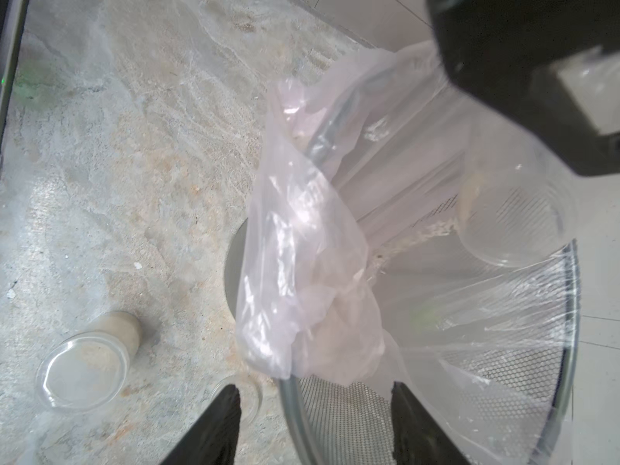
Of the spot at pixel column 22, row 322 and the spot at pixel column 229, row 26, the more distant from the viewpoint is the spot at pixel column 229, row 26.
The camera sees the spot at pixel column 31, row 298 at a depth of 273 millimeters.
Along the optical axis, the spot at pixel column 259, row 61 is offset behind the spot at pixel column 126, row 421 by 127 millimeters.
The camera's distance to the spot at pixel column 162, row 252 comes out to 333 millimeters.
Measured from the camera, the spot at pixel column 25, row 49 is 296 millimeters away.
